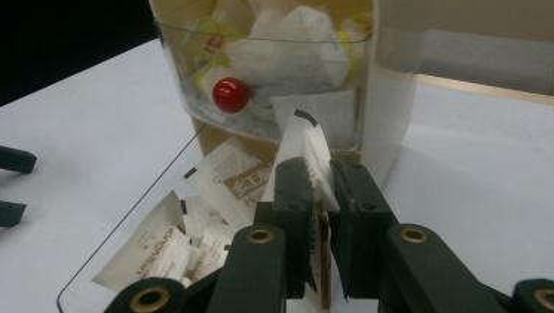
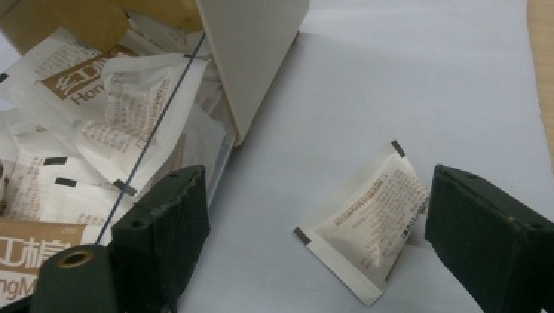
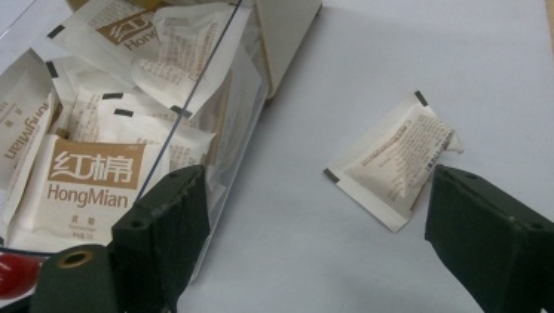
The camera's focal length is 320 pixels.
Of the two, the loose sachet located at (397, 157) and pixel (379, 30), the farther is pixel (379, 30).
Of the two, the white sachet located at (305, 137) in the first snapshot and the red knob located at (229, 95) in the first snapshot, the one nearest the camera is the white sachet.
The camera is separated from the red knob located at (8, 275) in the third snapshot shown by 12.0 cm.
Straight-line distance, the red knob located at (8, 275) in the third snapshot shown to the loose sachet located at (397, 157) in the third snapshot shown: 16.8 cm.
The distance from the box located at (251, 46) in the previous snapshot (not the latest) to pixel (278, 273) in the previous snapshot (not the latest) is 11.4 cm.
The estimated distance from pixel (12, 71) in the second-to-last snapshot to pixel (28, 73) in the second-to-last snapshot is 0.8 cm.
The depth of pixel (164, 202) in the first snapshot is 21.0 cm.
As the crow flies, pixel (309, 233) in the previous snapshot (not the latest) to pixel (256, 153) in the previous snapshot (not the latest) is 6.2 cm.
